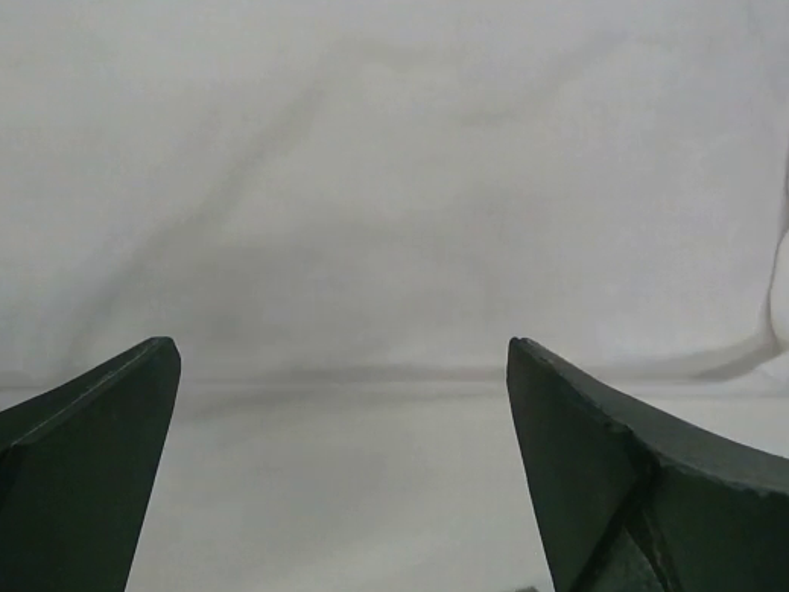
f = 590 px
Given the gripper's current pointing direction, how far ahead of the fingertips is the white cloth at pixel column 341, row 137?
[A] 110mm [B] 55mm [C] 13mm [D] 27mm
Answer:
A
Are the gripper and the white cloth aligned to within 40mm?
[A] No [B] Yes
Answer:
B
